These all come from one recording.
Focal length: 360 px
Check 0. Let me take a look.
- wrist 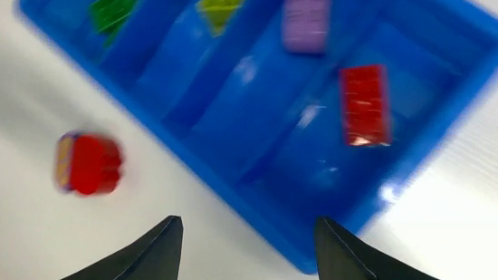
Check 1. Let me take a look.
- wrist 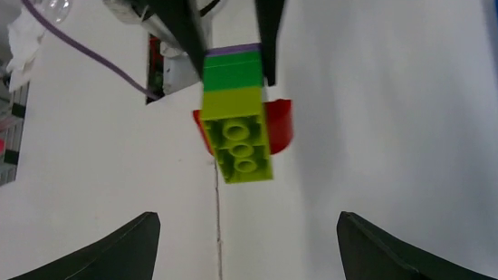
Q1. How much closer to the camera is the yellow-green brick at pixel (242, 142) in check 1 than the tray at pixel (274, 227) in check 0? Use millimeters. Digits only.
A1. 54

